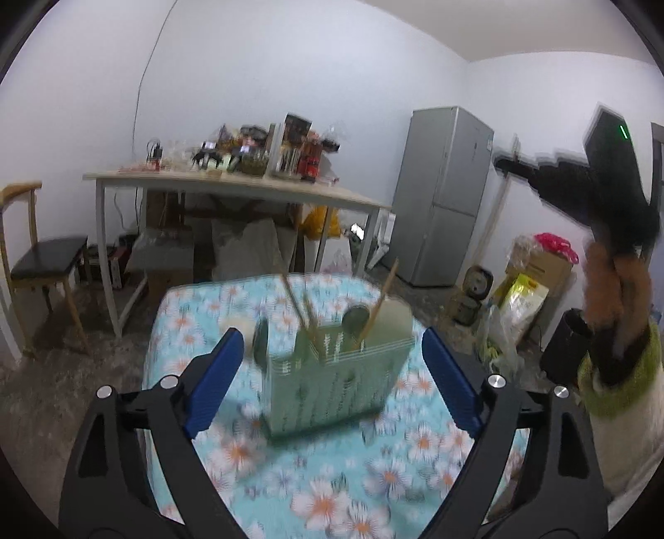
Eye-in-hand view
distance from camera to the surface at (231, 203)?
170.0 centimeters

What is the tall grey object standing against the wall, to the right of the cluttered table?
A refrigerator

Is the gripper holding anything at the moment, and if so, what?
No, nothing is between its fingers

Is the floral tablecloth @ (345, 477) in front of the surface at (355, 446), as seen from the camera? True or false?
true

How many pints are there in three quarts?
Six pints

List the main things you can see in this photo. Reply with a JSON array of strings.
["green basket with utensils", "floral tablecloth", "chair", "long table with clutter", "grey refrigerator", "cardboard box", "plastic bags", "person's hand holding a black device", "gripper fingers"]

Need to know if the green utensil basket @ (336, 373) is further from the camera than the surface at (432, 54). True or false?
false

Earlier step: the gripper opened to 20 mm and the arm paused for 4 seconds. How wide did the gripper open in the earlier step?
The gripper opened to 20 mm.

